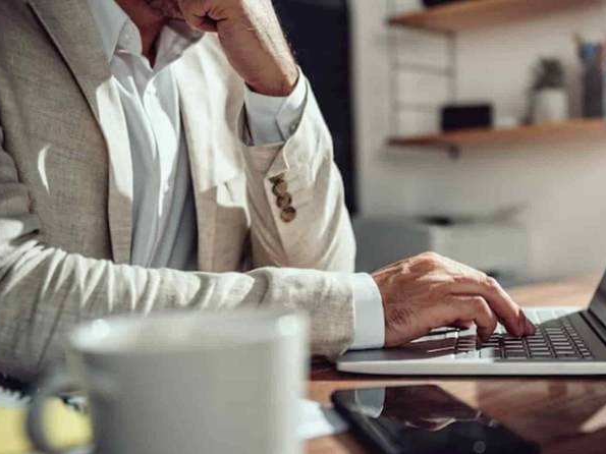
Q: Width across the shirt cuff at (275,113), please. Measure in meters. Format: JSON
A: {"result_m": 0.080}
Q: please estimate depth for the smartphone
Measure in meters. Format: JSON
A: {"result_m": 0.819}
Q: What's nearer the camera in this picture, the shirt cuff at (275,113) or the laptop keyboard? Format: JSON
A: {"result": "laptop keyboard"}
